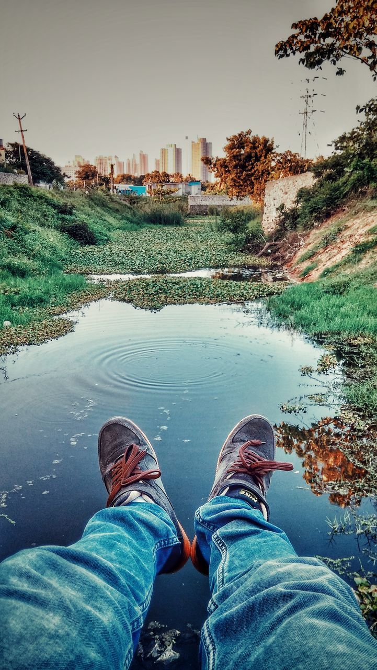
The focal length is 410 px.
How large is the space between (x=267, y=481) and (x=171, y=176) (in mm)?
73871

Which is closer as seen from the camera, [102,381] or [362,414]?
[362,414]

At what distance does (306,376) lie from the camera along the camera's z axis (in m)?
3.31

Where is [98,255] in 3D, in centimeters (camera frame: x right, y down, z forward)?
(-248, -217, 1119)

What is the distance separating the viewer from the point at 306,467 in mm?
2166

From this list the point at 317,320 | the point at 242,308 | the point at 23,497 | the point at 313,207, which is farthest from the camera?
the point at 313,207

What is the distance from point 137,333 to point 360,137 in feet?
15.8

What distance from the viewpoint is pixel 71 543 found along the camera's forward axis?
1709 mm

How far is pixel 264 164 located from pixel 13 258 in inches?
717

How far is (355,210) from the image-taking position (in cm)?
855

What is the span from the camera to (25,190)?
575 inches

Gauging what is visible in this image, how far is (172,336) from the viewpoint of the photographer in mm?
4406

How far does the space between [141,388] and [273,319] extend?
2.51 metres

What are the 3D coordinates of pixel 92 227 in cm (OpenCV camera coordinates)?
(-361, -405, 1539)

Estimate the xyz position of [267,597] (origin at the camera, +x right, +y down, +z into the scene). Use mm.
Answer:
(187, 622, 967)

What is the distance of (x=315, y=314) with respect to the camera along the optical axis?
4887 mm

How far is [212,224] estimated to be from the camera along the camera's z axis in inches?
824

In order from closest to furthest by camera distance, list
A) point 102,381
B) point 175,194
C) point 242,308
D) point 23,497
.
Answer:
point 23,497
point 102,381
point 242,308
point 175,194

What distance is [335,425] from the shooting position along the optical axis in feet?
8.29

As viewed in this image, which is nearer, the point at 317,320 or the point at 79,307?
the point at 317,320

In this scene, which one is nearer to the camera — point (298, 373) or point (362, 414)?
point (362, 414)

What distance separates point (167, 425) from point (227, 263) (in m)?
8.10

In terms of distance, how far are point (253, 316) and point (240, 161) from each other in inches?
808
